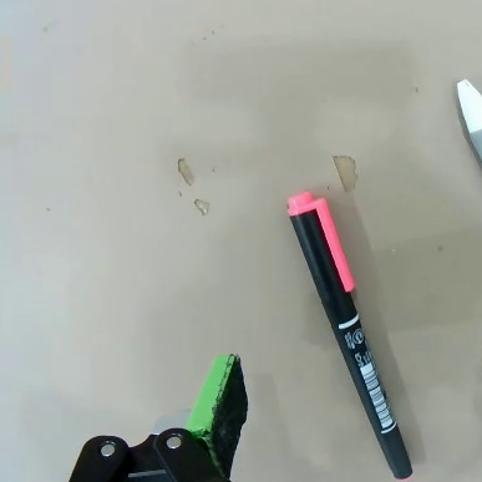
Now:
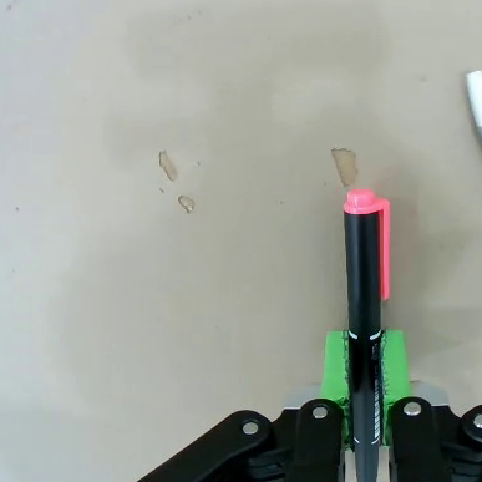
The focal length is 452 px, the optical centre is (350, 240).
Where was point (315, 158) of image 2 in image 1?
[318, 165]
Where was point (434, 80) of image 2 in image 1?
[427, 90]
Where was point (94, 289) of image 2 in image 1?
[115, 286]
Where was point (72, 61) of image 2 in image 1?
[102, 76]
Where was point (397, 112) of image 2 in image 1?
[394, 121]
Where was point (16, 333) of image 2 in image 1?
[42, 326]
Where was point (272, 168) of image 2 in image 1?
[279, 174]
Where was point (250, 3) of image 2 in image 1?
[259, 23]
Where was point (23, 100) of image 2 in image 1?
[56, 110]
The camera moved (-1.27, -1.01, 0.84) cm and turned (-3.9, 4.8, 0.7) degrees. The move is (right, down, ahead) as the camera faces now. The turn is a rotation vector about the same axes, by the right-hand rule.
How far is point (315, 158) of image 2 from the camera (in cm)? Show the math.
Same point in image 1: (318, 165)
Lens distortion: small
Corrected for the turn = (318, 165) rotated by (3.9, -4.8, -0.7) degrees = (278, 133)
Parallax in x = 278 - 315 = -37 px
Pixels from centre = 278 - 350 = -72 px
Depth = (focal length * move right - pixels from centre * move ahead) / parallax = (452 * (-1.27) - (-72) * 0.84) / (-37) = (-574.04 - (-60.48)) / (-37) = -513.56 / (-37) = 13.9 cm
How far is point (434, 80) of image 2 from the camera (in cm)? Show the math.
Same point in image 1: (427, 90)
Lens distortion: too large to triangulate
Depth ≈ 13.1 cm
